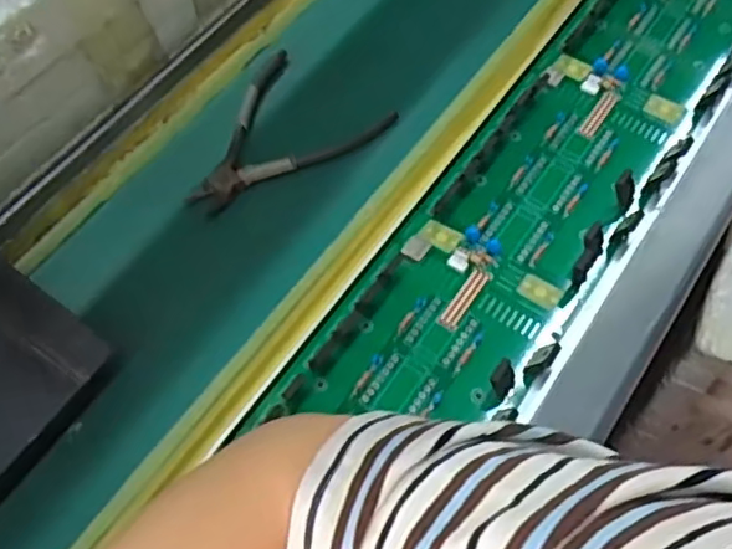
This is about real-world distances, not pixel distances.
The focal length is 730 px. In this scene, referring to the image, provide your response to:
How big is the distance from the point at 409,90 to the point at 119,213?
0.752ft

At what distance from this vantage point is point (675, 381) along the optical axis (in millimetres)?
718

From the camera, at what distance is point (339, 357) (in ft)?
1.434

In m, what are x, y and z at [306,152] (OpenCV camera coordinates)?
(-0.041, -0.085, 0.507)

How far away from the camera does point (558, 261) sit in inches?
18.25

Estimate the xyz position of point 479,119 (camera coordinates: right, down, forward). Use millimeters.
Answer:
(80, -109, 519)

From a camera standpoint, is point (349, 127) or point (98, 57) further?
point (98, 57)

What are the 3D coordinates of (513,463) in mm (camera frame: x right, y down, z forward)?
(49, 62, 242)

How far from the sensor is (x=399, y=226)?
481mm

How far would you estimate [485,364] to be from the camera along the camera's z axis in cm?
43.4

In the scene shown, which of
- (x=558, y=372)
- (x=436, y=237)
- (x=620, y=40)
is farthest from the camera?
(x=620, y=40)

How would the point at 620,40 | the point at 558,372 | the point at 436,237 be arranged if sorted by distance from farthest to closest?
1. the point at 620,40
2. the point at 436,237
3. the point at 558,372

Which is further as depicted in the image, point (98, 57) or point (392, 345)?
point (98, 57)

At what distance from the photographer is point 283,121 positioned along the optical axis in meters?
0.522

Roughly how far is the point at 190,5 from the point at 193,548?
1.757 ft

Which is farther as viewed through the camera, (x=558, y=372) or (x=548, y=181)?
(x=548, y=181)

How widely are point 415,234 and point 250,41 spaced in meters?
0.212

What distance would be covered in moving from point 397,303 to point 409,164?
0.338 feet

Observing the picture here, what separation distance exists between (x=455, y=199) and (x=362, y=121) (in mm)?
95

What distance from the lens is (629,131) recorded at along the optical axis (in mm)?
514

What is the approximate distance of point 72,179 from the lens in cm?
50.0

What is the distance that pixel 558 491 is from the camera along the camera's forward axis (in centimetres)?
22.3

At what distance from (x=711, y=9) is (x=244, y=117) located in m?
0.365
